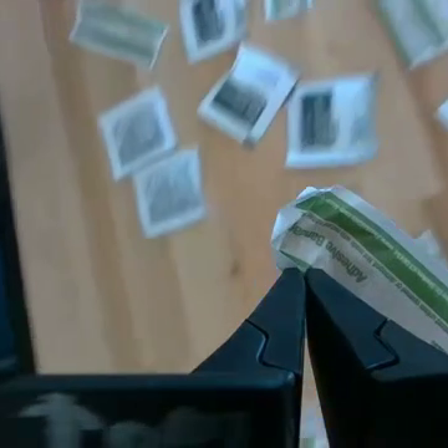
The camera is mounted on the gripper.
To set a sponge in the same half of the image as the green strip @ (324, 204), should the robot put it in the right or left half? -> Right.
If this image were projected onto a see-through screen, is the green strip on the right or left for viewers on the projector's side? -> Right.
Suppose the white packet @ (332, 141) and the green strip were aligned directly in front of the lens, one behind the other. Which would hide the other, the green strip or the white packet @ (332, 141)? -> The green strip.
